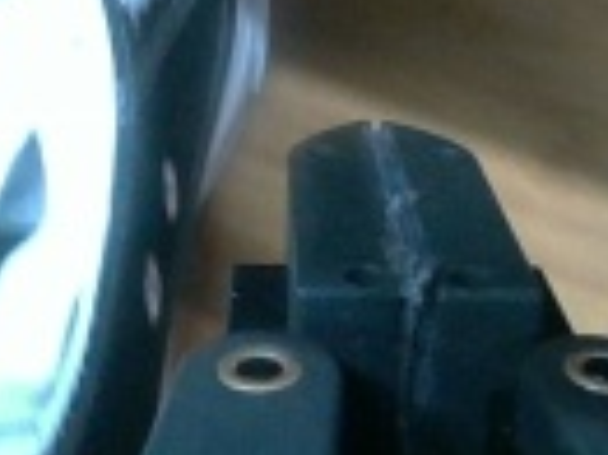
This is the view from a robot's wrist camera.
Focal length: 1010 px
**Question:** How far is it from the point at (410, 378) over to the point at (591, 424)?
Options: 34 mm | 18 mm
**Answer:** 18 mm

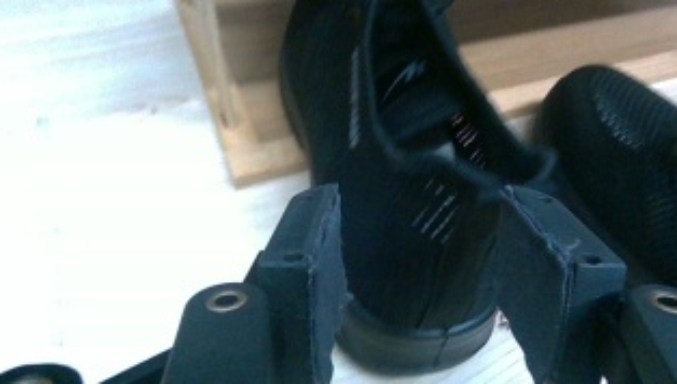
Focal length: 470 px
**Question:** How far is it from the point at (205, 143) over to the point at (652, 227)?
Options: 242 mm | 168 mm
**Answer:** 242 mm

